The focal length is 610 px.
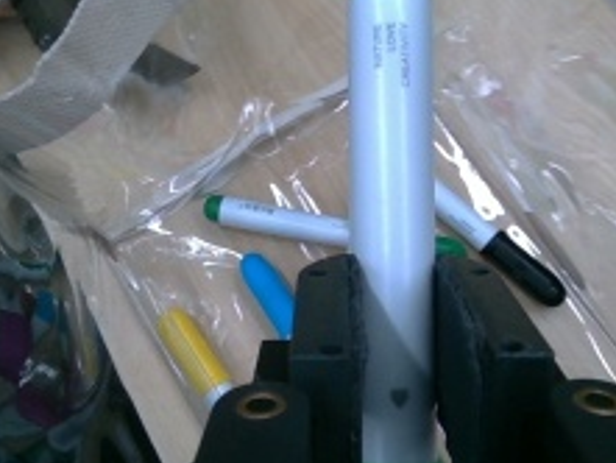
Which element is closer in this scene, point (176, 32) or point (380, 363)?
point (380, 363)

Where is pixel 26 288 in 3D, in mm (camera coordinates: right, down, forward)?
(-154, 32, 341)

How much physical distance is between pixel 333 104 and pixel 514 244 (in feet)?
0.407

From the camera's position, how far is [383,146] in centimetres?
11.1

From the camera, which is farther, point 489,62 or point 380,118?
point 489,62

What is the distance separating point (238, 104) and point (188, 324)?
12.8cm

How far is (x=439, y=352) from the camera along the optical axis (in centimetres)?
10.3

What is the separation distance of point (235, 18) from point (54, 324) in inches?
8.01

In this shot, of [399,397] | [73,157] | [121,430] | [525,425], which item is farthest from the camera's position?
[73,157]

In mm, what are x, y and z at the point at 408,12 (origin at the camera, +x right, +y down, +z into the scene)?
(19, -41, 116)

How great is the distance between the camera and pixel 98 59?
18.4 cm

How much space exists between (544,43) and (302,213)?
6.87 inches

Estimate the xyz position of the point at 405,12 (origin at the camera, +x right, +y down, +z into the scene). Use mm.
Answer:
(19, -41, 116)

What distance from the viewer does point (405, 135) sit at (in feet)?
0.364

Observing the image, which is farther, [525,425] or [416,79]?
[416,79]

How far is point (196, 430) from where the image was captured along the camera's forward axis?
296mm

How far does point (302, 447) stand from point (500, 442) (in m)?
0.028

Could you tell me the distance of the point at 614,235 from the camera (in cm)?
31.0

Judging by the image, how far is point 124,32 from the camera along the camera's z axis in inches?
7.47

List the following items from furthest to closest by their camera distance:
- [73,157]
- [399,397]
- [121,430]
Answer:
[73,157]
[121,430]
[399,397]

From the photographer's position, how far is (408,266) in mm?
106

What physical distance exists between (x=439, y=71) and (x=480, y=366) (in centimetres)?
29.5

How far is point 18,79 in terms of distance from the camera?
1.194ft
